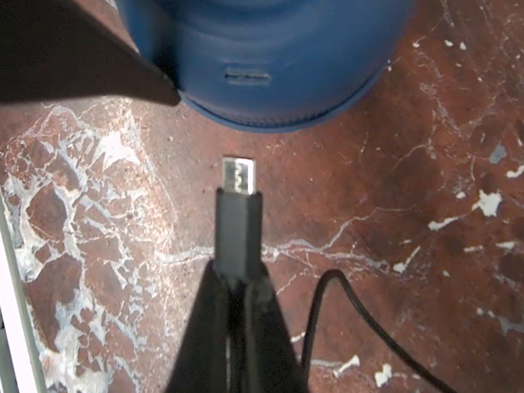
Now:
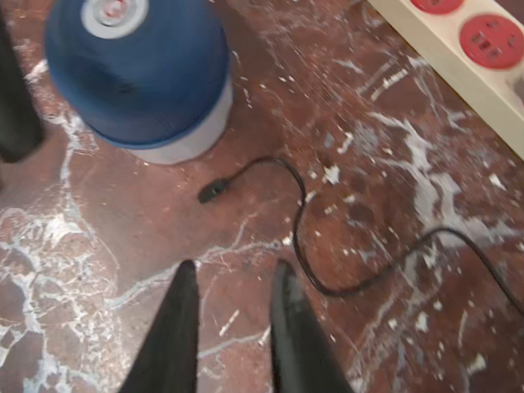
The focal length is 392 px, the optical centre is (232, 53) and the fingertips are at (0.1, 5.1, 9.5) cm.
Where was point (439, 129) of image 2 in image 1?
out of view
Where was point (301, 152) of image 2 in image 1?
[450, 157]
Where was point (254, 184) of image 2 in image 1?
[371, 178]
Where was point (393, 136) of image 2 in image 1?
out of view
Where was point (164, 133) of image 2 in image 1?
[275, 122]
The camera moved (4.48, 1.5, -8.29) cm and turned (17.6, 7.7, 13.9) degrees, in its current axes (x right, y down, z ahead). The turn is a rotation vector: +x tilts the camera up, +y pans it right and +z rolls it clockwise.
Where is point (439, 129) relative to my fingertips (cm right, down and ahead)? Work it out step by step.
Match in image 1: out of view, so can't triangulate
Depth by eye: about 25.0 cm
Right of the camera: about 13.3 cm
Down from the camera: about 4.5 cm
From the fingertips = (right, down, depth) - fingertips = (13.3, 4.5, 25.0) - (0.1, 5.1, 9.5) = (13.2, -0.6, 15.5) cm
Between the fingers? no
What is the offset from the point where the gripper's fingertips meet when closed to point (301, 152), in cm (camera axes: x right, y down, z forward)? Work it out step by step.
Match in image 1: (450, 157)
Lens distortion: small
Corrected for the turn = (450, 157) rotated by (-17.6, -7.7, -13.9) degrees = (439, 232)
Shift in x = 439 - 301 = 138 px
Pixels from centre = 439 - 232 = 207 px
Depth = (focal length * move right - pixels from centre * move ahead) / shift = (392 * 4.48 - 207 * (-8.29)) / 138 = (1756.16 - (-1716.03)) / 138 = 3472.19 / 138 = 25.2 cm
Right of the camera: about 4.5 cm
Down from the camera: about 5.9 cm
From the fingertips = (right, down, depth) - fingertips = (4.5, 5.9, 25.2) - (0.1, 5.1, 9.5) = (4.4, 0.8, 15.7) cm
Between the fingers? no
